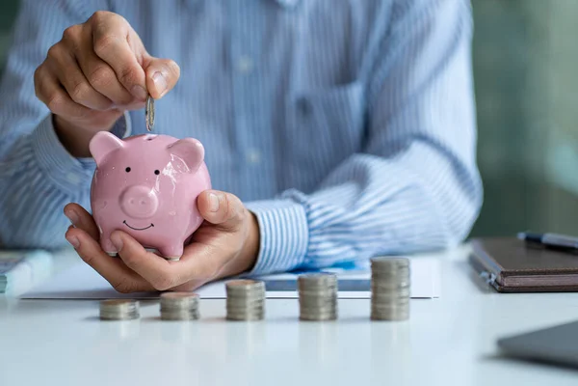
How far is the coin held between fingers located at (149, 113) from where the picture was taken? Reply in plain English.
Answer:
In camera coordinates, the coin held between fingers located at (149, 113) has a depth of 31.3 in.
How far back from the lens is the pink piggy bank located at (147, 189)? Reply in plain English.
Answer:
The picture puts the pink piggy bank located at (147, 189) at a depth of 29.4 in.
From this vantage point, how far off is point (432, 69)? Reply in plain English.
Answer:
Point (432, 69) sits 43.3 in from the camera.
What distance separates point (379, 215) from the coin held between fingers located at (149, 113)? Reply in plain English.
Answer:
The straight-line distance between point (379, 215) and the coin held between fingers located at (149, 113) is 10.0 in.
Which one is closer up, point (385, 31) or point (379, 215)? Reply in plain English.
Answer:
When point (385, 31) and point (379, 215) are compared by distance to the camera, the closer is point (379, 215).
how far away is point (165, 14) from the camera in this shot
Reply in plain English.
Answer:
Measured from the camera, point (165, 14) is 44.7 in away.
